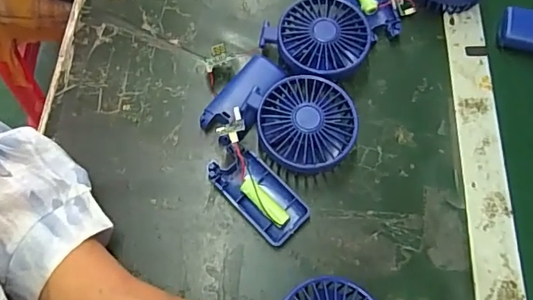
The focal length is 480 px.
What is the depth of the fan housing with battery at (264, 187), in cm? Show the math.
Edge pixels: (210, 161), (287, 241)
Physical size ≈ 10.0 cm
Size in pixels = √((287 - 210)² + (241 - 161)²) = 111 px
Distance = focal length × physical size / size in pixels = 480 × 10.0 / 111 = 43.2 cm
